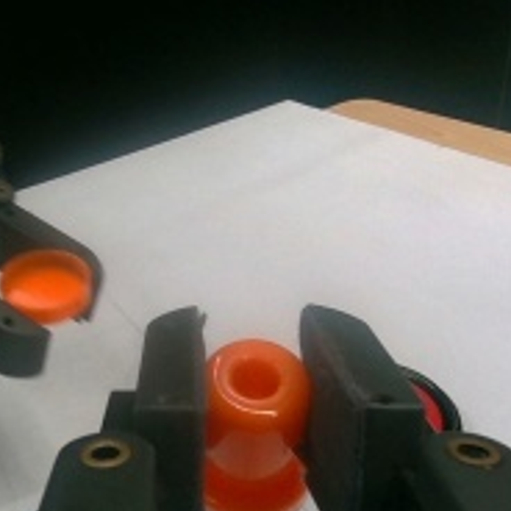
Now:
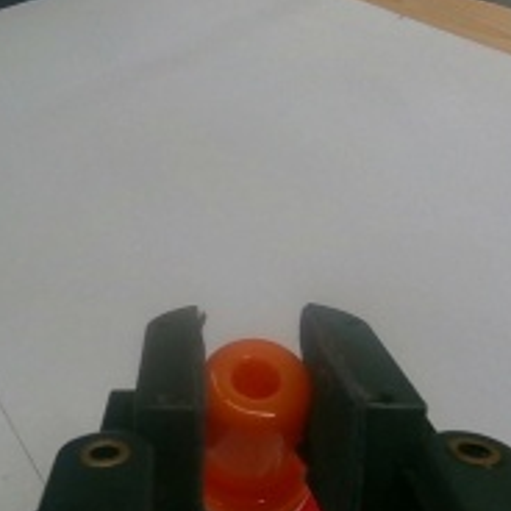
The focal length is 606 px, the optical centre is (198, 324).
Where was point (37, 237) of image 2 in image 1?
[196, 296]
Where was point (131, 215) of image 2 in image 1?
[259, 281]
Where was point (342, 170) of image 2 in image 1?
[404, 250]
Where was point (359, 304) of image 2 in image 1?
[421, 329]
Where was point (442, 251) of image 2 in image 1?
[478, 297]
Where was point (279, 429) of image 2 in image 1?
moved
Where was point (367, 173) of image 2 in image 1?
[422, 251]
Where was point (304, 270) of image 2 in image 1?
[382, 311]
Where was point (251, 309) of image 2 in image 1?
hidden
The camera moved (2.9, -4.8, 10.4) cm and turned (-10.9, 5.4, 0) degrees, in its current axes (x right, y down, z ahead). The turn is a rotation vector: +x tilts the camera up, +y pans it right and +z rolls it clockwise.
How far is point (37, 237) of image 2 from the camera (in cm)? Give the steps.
Match in image 1: (196, 296)
Lens distortion: small
With the camera's turn undone = (196, 296) rotated by (10.9, -5.4, 0) degrees = (138, 177)
Parallax in x = 138 − 37 = 101 px
Pixels from centre = 138 − 198 = -60 px
Depth = (focal length × move right − pixels from centre × move ahead) / parallax = (606 × 2.9 − (-60) × 10.4) / 101 = (1757.4 − (-624)) / 101 = 2381.4 / 101 = 23.6 cm
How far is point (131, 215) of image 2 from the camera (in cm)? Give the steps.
Match in image 1: (259, 281)
Lens distortion: small
With the camera's turn undone = (259, 281) rotated by (10.9, -5.4, 0) degrees = (203, 163)
Parallax in x = 203 − 131 = 72 px
Pixels from centre = 203 − 198 = 5 px
Depth = (focal length × move right − pixels from centre × move ahead) / parallax = (606 × 2.9 − 5 × 10.4) / 72 = (1757.4 − 52) / 72 = 1705.4 / 72 = 23.7 cm
